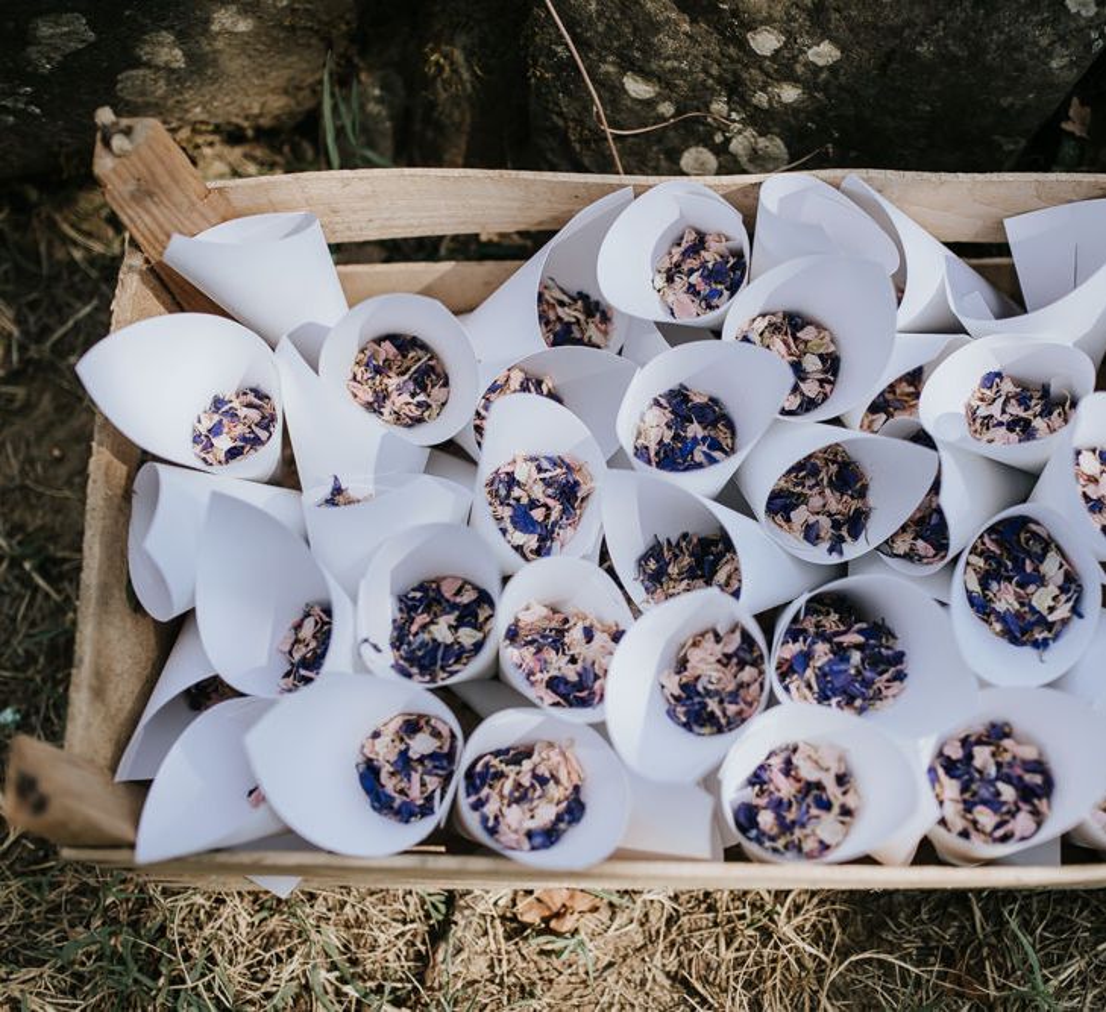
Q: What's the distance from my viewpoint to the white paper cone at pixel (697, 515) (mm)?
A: 711 mm
